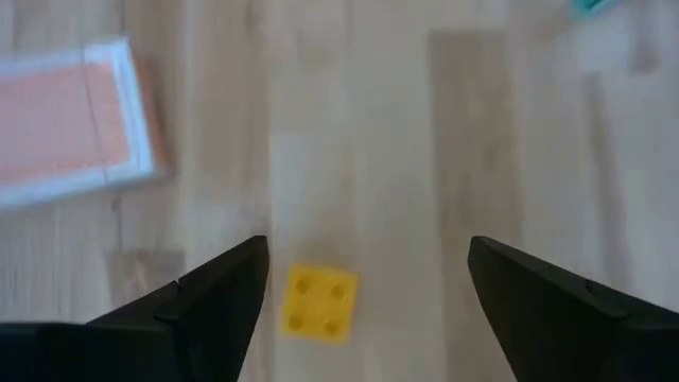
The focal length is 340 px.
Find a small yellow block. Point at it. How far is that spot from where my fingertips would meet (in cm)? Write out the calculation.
Where the fingertips would meet: pixel (373, 254), depth ≈ 11.0 cm
Small yellow block: pixel (319, 302), depth ≈ 15.6 cm
Forward = object depth − fingertip depth = 15.6 − 11.0 = 4.6 cm
Right of the fingertips ≈ -2.0 cm
Down from the fingertips ≈ 3.0 cm
Distance = √(forward² + right² + down²) = √(4.6² + (-2.0)² + 3.0²) = 5.8 cm
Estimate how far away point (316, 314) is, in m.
0.156
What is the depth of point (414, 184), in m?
0.183
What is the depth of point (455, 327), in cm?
17.8
